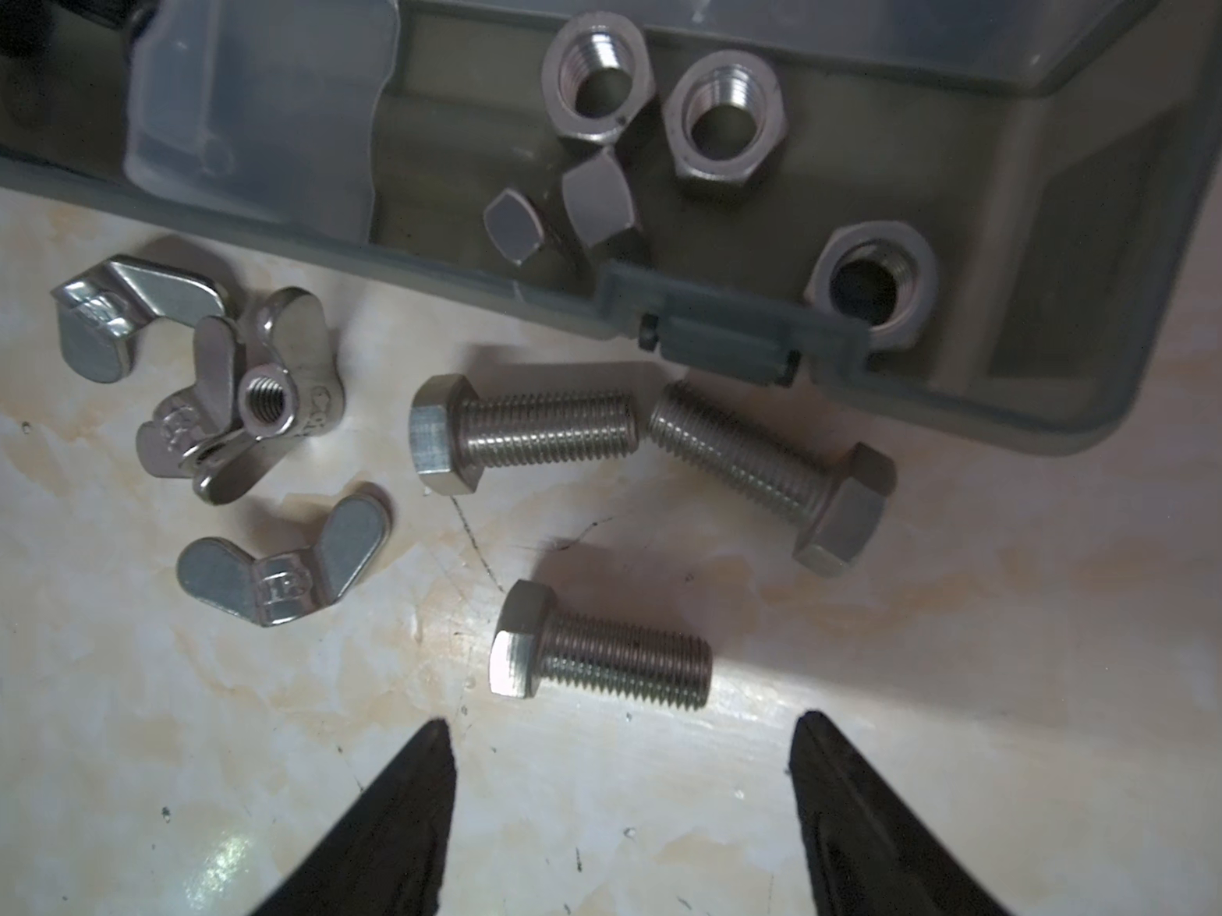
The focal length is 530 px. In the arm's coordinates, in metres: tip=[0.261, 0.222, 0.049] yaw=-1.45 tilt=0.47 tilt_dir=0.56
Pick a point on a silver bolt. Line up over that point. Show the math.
Silver bolt: at (620, 657)
Spot straight below the gripper: (656, 686)
Error right in the picture ≈ -0.008 m
Error up in the picture ≈ 0.006 m
Picture right, in the arm's axes = (cos(yaw), sin(yaw)) = (cos(-1.45), sin(-1.45)) = (0.121, -0.993)
Picture up, in the arm's axes = (-sin(yaw), cos(yaw)) = (0.993, 0.121)
Move = error right × picture right + error up × picture up = -0.008 × (0.121, -0.993) + 0.006 × (0.993, 0.121) = (0.005, 0.009) m
New position = tip + move = (0.261, 0.222) + (0.005, 0.009) = (0.266, 0.231) m
Length of the move = √(0.005² + 0.009²) = 0.010 m
Lined up already (within 0.02 m)? 0.010 < 0.02, so yes
